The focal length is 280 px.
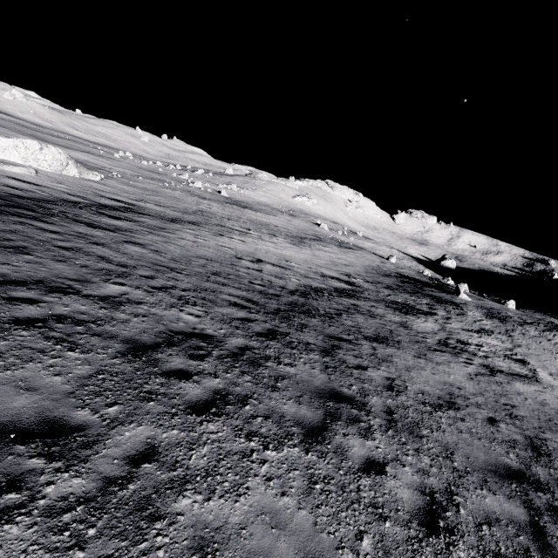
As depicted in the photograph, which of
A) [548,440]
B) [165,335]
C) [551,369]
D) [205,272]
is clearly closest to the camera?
[165,335]

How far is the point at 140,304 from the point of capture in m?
8.25

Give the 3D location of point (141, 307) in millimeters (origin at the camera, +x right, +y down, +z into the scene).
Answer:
(-3995, 824, 8117)

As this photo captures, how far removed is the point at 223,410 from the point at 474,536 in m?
4.51

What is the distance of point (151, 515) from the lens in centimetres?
320

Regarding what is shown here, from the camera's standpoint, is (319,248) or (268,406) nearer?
(268,406)

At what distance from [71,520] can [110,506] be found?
0.35m

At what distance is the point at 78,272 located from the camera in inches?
349

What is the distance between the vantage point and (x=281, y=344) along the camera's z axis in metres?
8.81

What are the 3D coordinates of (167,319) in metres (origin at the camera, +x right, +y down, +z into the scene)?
(-3.17, 1.16, 7.96)

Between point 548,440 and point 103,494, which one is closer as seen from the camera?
point 103,494

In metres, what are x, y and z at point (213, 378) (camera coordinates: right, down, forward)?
(-1.42, 2.16, 6.03)

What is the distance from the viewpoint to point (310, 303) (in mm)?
14273

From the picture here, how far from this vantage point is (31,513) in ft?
9.40

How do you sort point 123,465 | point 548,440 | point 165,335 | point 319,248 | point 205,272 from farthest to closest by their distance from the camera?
1. point 319,248
2. point 205,272
3. point 548,440
4. point 165,335
5. point 123,465

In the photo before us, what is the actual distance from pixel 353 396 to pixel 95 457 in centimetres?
573

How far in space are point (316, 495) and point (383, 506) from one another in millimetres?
1140

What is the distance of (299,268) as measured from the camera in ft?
70.1

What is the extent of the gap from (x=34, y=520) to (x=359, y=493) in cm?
421

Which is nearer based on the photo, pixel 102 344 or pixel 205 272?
pixel 102 344

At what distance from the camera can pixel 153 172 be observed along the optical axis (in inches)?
2345

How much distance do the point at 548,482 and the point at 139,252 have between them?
610 inches

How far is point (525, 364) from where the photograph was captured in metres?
16.5
